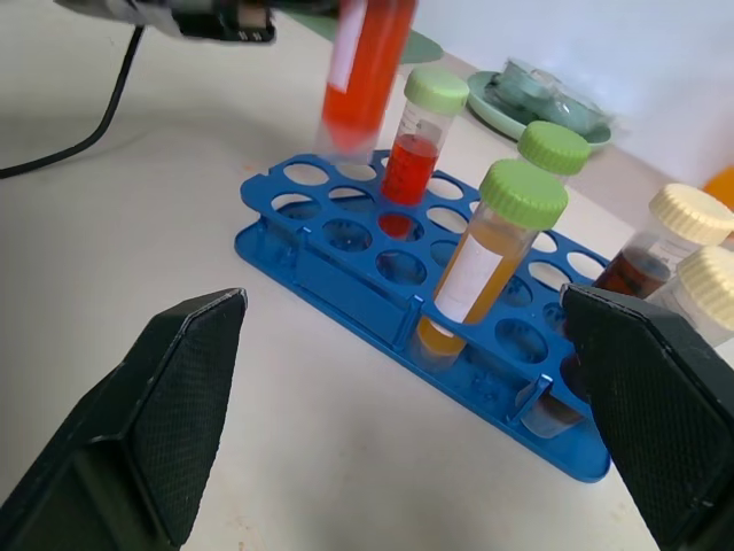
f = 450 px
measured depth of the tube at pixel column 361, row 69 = 18.3 cm
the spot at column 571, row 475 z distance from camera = 22.3 cm
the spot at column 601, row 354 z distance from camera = 8.4 cm
